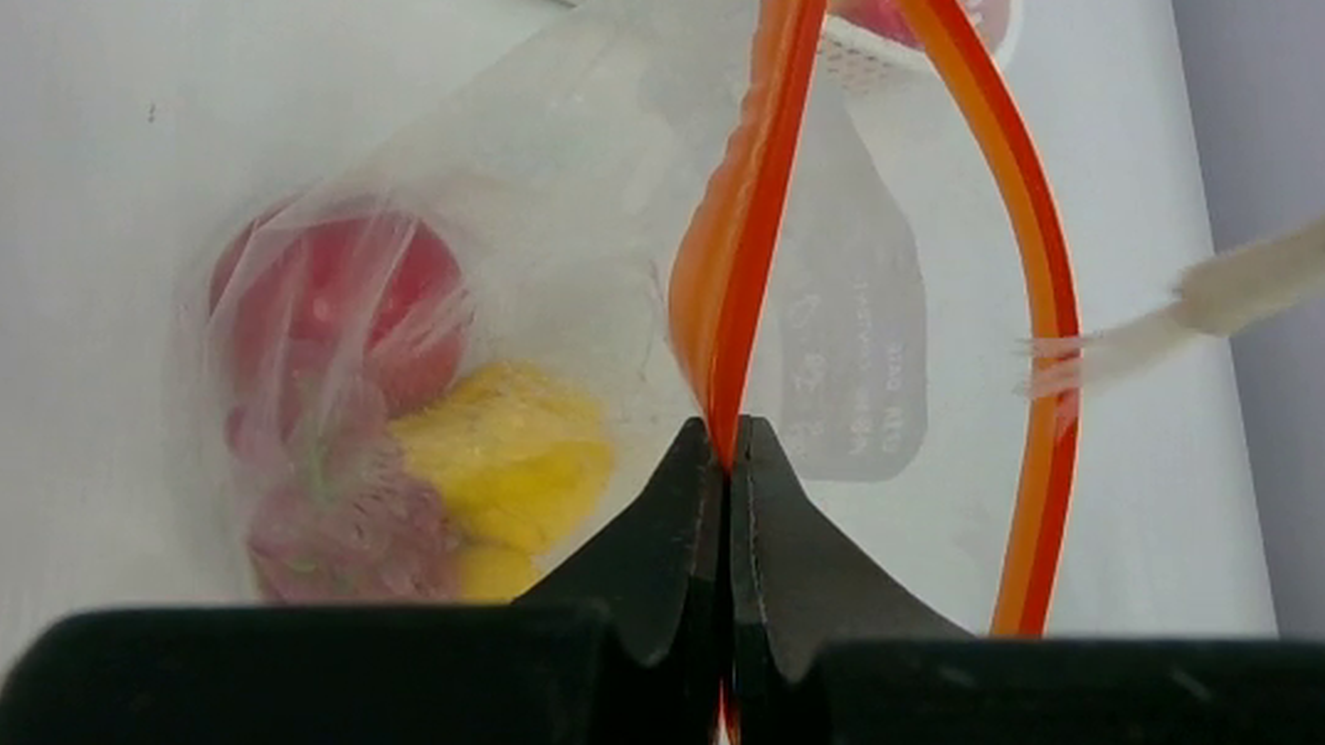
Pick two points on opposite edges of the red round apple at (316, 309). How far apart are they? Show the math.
Actual span ≈ 8.2 cm
Edge pixels: (210, 309), (465, 309)
Span in pixels = 465 - 210 = 255 px
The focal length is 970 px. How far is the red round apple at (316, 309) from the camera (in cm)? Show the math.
Distance = focal length × actual span / span in pixels = 970 × 8.2 / 255 = 31.2 cm
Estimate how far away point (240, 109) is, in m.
0.336
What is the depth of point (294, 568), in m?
0.307
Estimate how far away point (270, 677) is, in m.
0.033
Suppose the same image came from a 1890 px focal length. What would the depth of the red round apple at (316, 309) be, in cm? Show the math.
Distance = focal length × actual span / span in pixels = 1890 × 8.2 / 255 = 60.8 cm
